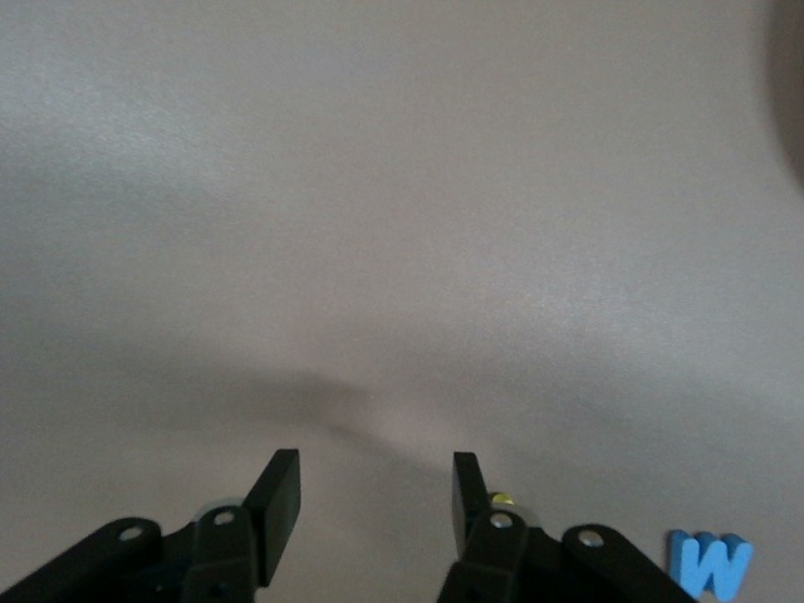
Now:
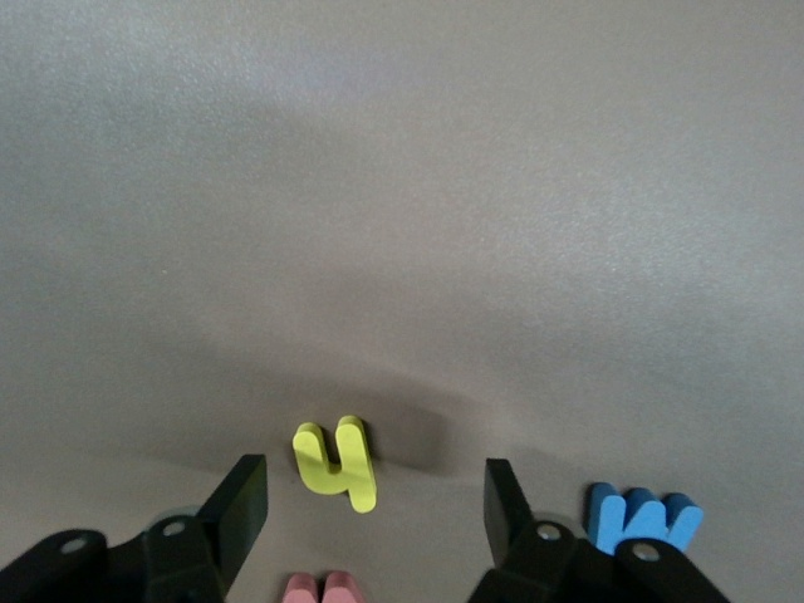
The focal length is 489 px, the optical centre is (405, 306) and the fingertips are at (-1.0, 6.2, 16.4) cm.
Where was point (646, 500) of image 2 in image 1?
[711, 541]
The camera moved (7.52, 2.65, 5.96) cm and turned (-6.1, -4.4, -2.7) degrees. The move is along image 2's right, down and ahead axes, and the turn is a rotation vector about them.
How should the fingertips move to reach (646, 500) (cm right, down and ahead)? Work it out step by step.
Same point in image 1: (711, 541)
Lens distortion: small
With the camera's turn undone = (711, 541) rotated by (6.1, 4.4, 2.7) degrees = (739, 505)
Disparity in x = 739 - 646 = 93 px
Pixels from centre = 739 - 405 = 334 px
Depth = (focal length · move right - pixels from centre · move ahead) / disparity = (489 · 7.52 - 334 · 5.96) / 93 = (3677.28 - 1990.64) / 93 = 1686.64 / 93 = 18.1 cm
Right of the camera ≈ 9.1 cm
Down from the camera ≈ 7.3 cm
Offset = (right, down, depth) - fingertips = (9.1, 7.3, 18.1) - (-1.0, 6.2, 16.4) = (10.1, 1.1, 1.7) cm
Between the fingers? no
